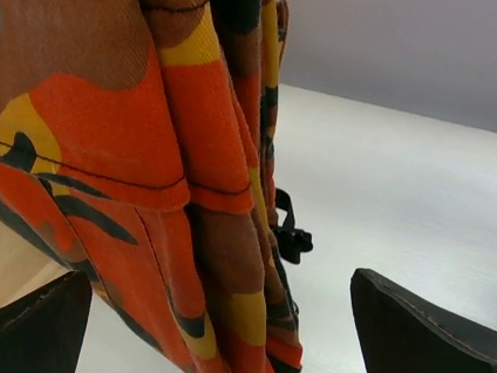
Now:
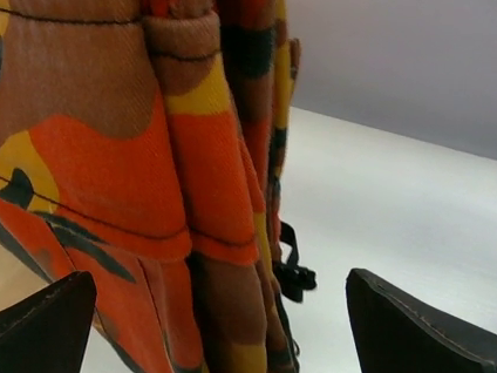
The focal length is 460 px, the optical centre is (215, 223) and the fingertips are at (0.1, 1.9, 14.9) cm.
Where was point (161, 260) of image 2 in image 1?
[161, 209]
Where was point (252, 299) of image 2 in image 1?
[249, 248]
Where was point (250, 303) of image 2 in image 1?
[247, 252]
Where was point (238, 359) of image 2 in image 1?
[238, 308]
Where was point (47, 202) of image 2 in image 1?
[50, 163]
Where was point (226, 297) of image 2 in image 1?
[224, 248]
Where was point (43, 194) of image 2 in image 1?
[46, 155]
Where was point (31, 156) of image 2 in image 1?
[32, 118]
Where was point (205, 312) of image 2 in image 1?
[205, 265]
